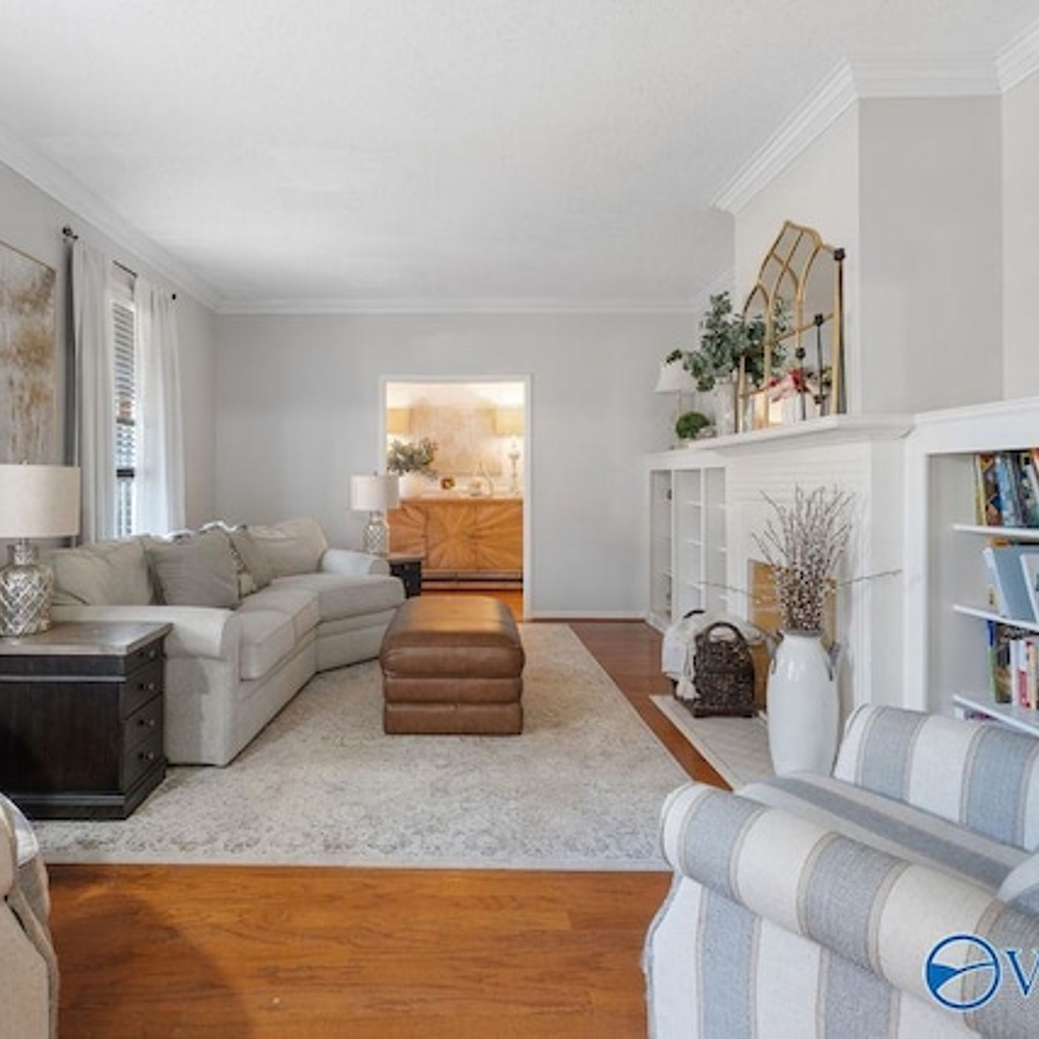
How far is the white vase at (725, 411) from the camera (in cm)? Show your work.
Endpoints: (721, 379), (730, 434)
Actual size ≈ 31.0 cm
Apparent size = √((730 - 721)² + (434 - 379)²) = 56 px
Focal length ≈ 740 px
Depth = focal length · actual size / apparent size = 740 · 31.0 / 56 = 409.6 cm
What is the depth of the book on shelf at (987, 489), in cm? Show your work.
Endpoints: (985, 452), (989, 526)
Actual size ≈ 26.4 cm
Apparent size = √((989 - 985)² + (526 - 452)²) = 74 px
Depth = focal length · actual size / apparent size = 740 · 26.4 / 74 = 264.0 cm
